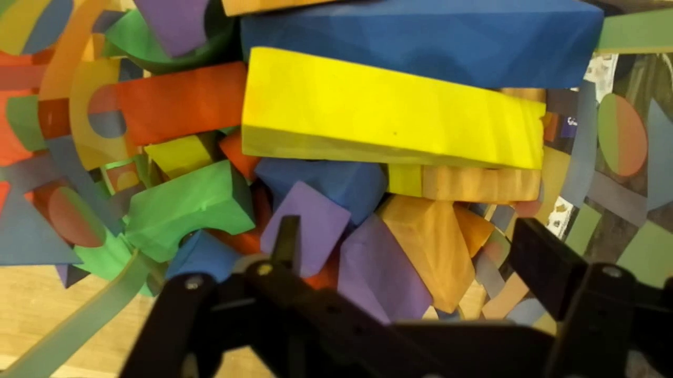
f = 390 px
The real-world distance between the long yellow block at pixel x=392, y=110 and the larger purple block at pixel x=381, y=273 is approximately 107 mm.
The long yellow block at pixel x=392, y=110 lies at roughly 184 mm from the camera.
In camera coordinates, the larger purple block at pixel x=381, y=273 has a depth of 241 mm.
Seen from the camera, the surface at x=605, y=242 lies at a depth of 184 mm.
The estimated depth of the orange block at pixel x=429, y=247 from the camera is 241 mm.
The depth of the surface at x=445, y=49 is 187 mm.
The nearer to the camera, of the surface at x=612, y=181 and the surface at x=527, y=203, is the surface at x=612, y=181.
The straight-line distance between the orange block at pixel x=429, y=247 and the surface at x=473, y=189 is 45 mm.
